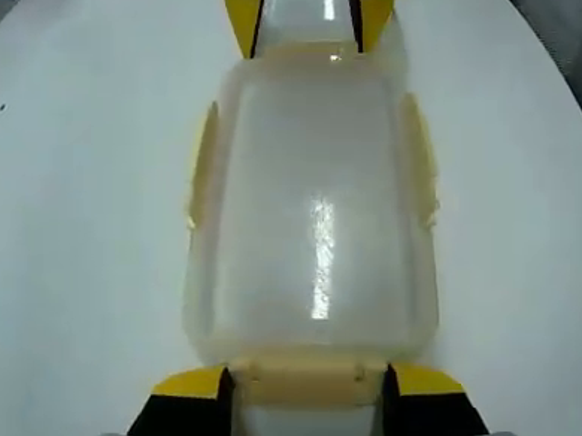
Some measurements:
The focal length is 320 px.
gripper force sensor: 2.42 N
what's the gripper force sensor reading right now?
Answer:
the gripper force sensor reads 2.42 N.
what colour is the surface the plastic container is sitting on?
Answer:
white
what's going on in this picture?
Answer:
a see-through plastic container with clip-on latches around its edges sits on a table, with gripper fingers right up close to it.
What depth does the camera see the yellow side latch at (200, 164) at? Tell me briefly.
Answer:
Around 0.170 m.
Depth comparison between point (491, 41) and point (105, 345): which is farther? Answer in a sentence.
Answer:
The more distant is point (491, 41).
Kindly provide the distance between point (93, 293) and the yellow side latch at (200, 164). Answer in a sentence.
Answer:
That's roughly 0.097 m.
